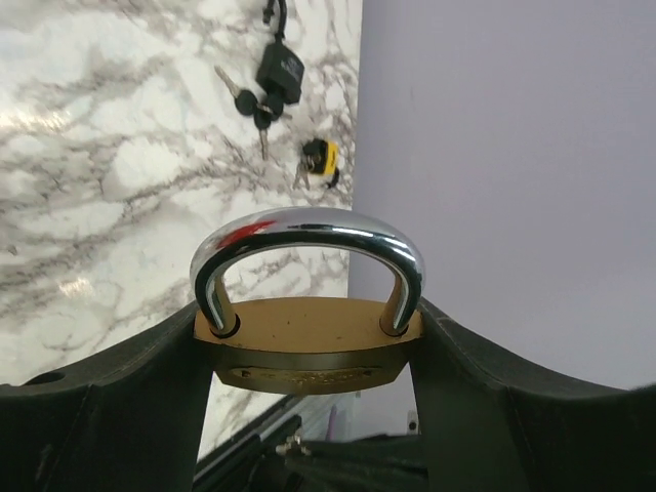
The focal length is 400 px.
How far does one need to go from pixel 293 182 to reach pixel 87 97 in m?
0.272

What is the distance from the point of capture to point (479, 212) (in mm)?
629

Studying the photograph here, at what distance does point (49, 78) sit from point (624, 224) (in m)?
0.653

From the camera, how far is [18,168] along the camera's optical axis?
267 millimetres

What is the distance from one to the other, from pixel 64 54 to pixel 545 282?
629 millimetres

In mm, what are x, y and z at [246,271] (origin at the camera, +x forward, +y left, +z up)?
(480, 101, -24)

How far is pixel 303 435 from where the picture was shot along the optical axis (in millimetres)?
660

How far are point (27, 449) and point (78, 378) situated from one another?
0.063 feet

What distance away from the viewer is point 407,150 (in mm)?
670

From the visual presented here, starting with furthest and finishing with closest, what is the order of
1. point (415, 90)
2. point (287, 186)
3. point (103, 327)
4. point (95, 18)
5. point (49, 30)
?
point (415, 90) → point (287, 186) → point (103, 327) → point (95, 18) → point (49, 30)

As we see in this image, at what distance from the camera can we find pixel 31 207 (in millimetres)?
277

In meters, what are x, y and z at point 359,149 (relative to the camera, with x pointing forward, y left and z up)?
(0.697, -0.049, 0.177)

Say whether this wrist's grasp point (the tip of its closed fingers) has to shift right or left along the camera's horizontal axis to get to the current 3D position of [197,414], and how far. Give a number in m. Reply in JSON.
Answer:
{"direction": "left", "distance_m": 0.032}

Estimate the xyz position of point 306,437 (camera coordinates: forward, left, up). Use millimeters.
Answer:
(668, 40, -311)

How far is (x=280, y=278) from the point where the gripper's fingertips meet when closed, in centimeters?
39.6

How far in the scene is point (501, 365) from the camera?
0.081 meters

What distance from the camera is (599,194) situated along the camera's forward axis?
546 mm

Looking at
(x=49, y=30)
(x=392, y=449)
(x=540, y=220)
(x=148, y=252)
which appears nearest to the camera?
(x=392, y=449)

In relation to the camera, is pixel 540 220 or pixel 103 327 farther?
pixel 540 220

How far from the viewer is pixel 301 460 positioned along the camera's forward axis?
0.192 m

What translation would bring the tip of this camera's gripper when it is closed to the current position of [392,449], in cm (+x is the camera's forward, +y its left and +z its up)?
(4.9, -3.7, -8.0)

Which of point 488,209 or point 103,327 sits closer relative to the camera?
point 103,327

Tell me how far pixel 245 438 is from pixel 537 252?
1.617 feet

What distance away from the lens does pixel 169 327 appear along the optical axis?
107mm

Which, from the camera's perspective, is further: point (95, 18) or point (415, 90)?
point (415, 90)

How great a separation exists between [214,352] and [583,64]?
62.3cm

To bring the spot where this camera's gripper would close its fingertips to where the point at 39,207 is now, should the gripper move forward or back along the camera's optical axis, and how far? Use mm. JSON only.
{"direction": "forward", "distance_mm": 132}
